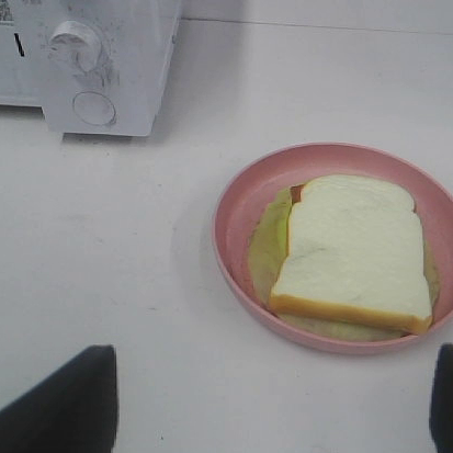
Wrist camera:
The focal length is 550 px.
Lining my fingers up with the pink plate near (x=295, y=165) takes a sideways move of 2.5 centimetres right.
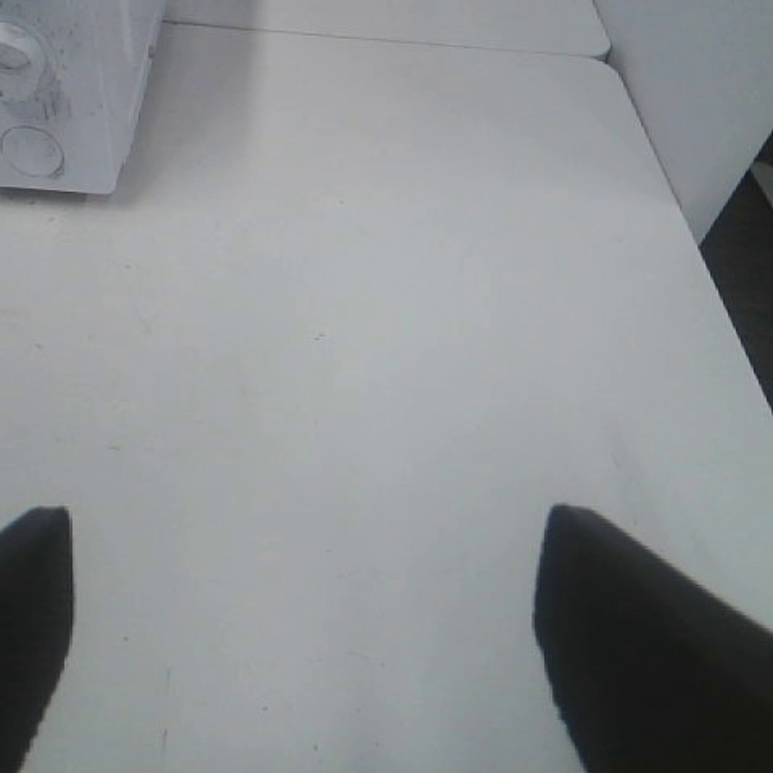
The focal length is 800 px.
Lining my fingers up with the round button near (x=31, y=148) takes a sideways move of 15.8 centimetres left.
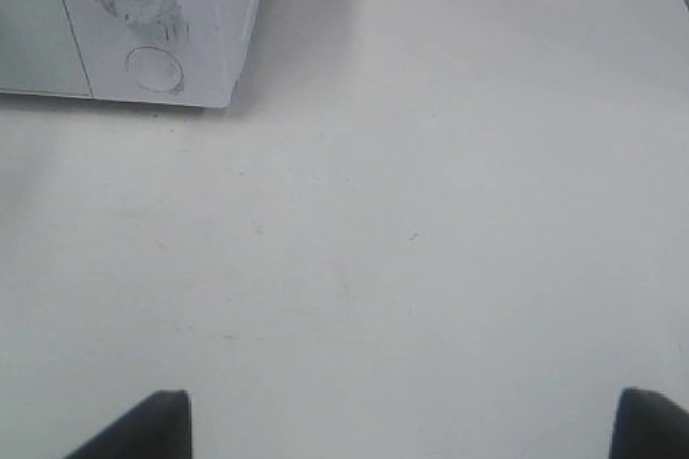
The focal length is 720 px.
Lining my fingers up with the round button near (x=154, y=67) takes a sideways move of 15.8 centimetres left.
